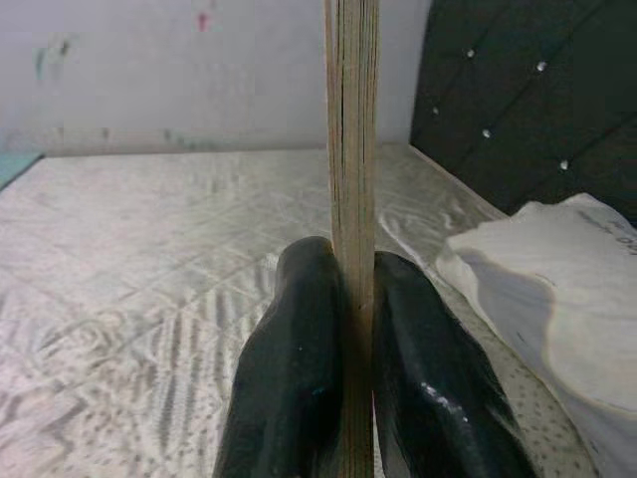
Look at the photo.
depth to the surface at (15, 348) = 58.6 cm
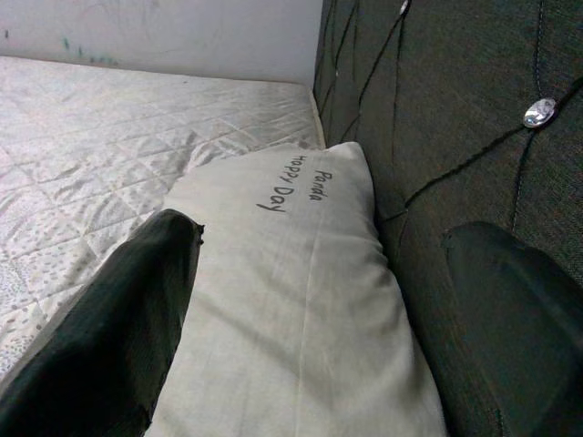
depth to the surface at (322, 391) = 24.1 cm
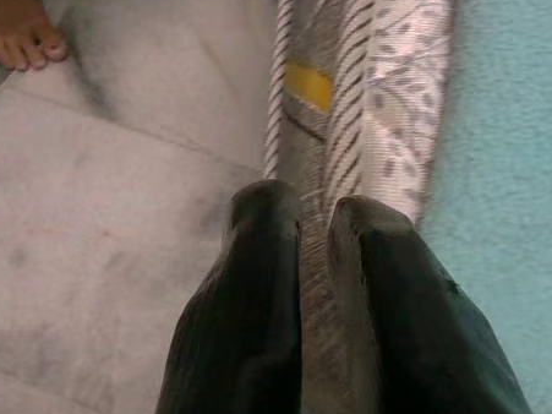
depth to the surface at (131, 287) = 56.6 cm
